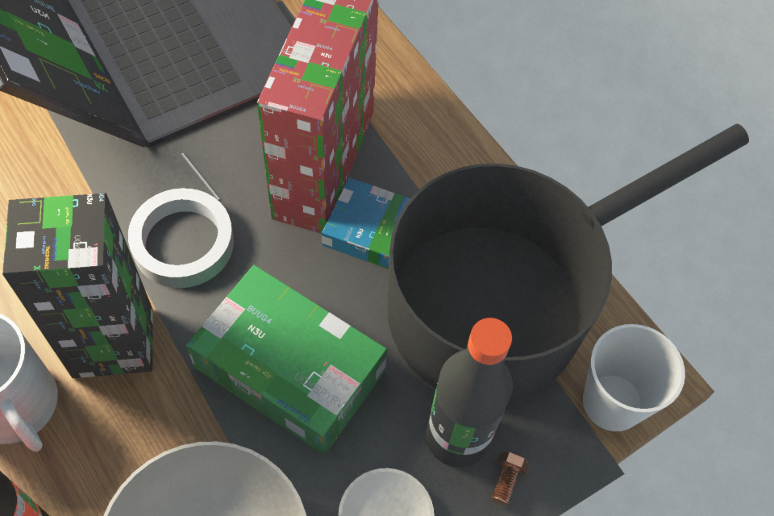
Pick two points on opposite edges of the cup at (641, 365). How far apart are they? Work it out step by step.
Physical size ~ 9.9 cm
Edges: (583, 401), (675, 345)
Apparent size = sqrt((675 - 583)**2 + (401 - 345)**2) = 108 px
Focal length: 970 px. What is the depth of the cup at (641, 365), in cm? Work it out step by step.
Distance from the camera = focal length * physical size / apparent size = 970 * 9.9 / 108 = 88.9 cm
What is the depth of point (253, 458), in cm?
83.6
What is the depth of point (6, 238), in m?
0.746
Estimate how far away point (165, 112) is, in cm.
105.7
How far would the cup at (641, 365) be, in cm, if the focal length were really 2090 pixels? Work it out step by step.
Distance from the camera = focal length * physical size / apparent size = 2090 * 9.9 / 108 = 191.6 cm
